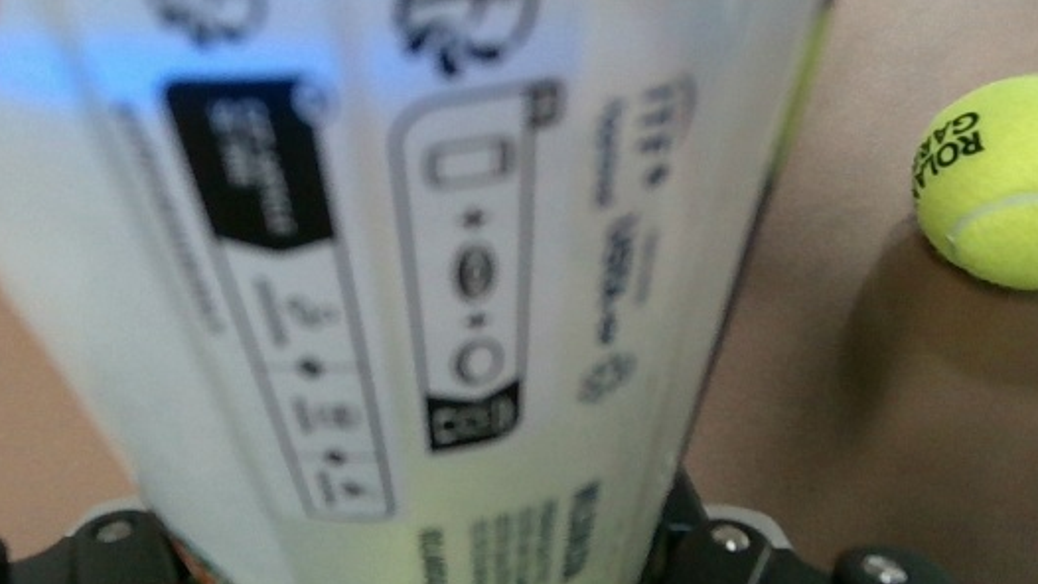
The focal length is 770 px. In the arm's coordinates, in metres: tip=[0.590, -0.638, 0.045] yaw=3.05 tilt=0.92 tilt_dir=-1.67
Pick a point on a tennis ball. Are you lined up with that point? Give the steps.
Tennis ball: pixel (1015, 164)
Spot straight below the gripper: (455, 571)
Error right in the picture: about 0.167 m
Error up in the picture: about 0.092 m
Picture right, in the arm's axes = (cos(yaw), sin(yaw)) = (cos(3.05), sin(3.05)) = (-0.996, 0.091)
Picture up, in the arm's axes = (-sin(yaw), cos(yaw)) = (-0.091, -0.996)
Move = error right * picture right + error up * picture up = 0.167 * (-0.996, 0.091) + 0.092 * (-0.091, -0.996) = (-0.175, -0.076) m
New position = tip + move = (0.590, -0.638) + (-0.175, -0.076) = (0.415, -0.714) m
Distance to move = sqrt((-0.175)^2 + (-0.076)^2) = 0.191 m
Lined up (within 0.02 m)? 0.191 >= 0.02, so no
